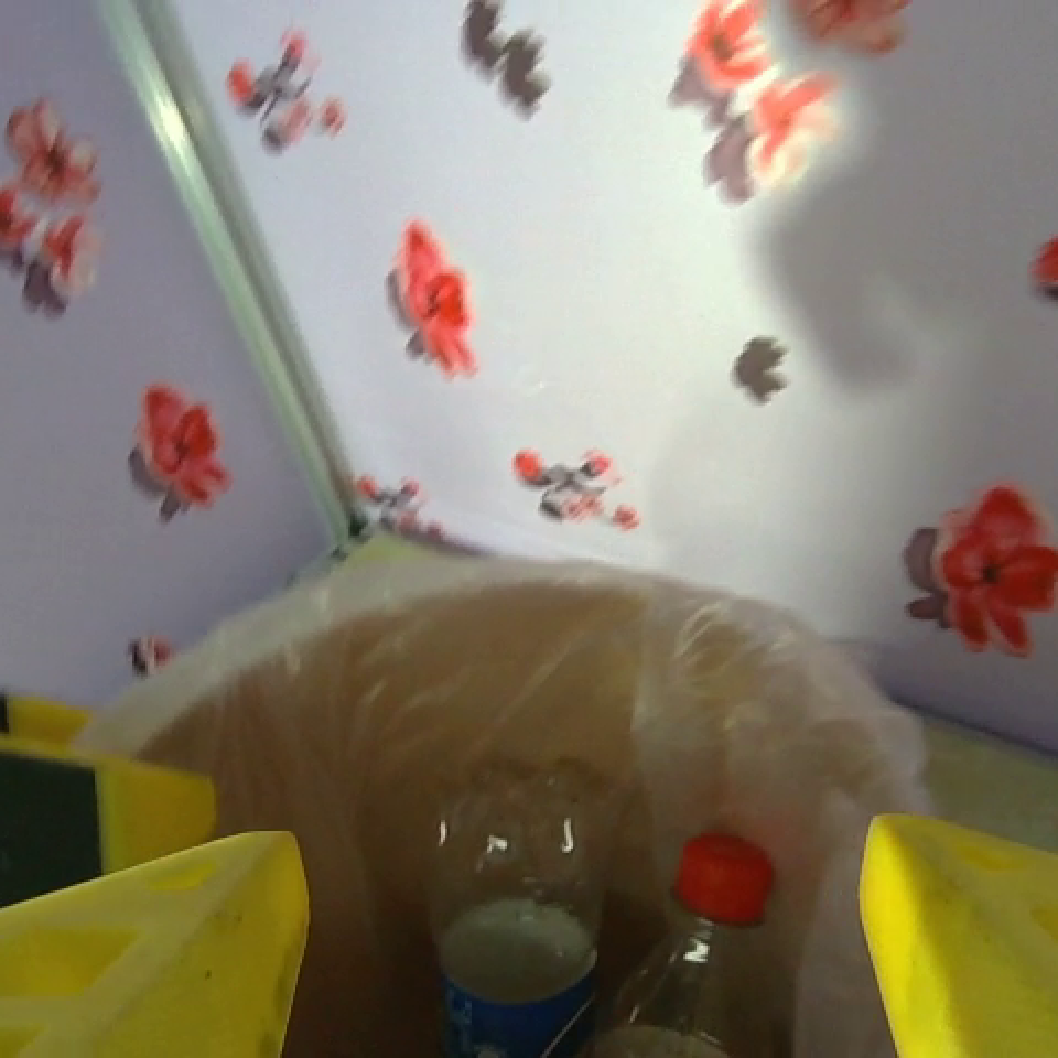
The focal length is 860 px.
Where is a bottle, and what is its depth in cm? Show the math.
Location: (523, 836)
Opposite edges: (432, 908), (597, 914)
Apparent size = √((597 - 432)² + (914 - 908)²) = 165 px
Actual size ≈ 6.2 cm
Depth = focal length · actual size / apparent size = 860 · 6.2 / 165 = 32.3 cm
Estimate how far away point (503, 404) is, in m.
0.663
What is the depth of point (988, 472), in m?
0.456
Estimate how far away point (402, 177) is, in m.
0.588
